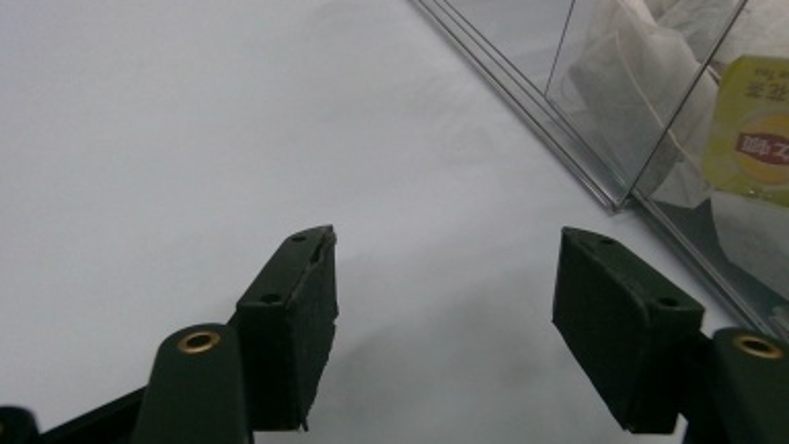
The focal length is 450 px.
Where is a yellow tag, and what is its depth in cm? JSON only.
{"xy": [769, 161], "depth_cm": 10.0}
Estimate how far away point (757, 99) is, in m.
0.098
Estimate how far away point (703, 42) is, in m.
0.109
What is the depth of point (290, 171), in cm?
15.6
